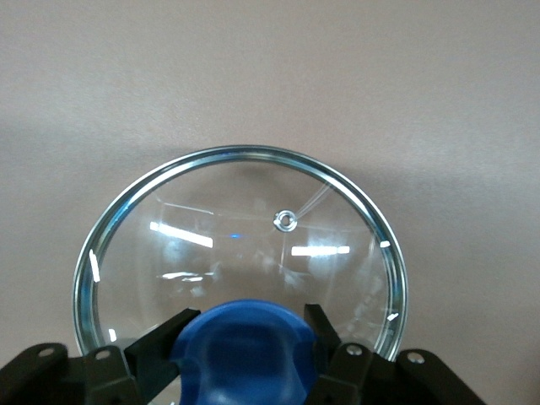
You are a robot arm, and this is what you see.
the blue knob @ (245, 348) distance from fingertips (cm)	3.9
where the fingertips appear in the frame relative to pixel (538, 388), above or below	above
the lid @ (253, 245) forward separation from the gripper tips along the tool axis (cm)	6.2
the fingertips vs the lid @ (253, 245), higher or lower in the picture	lower
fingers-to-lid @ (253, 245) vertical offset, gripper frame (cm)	up by 3.0
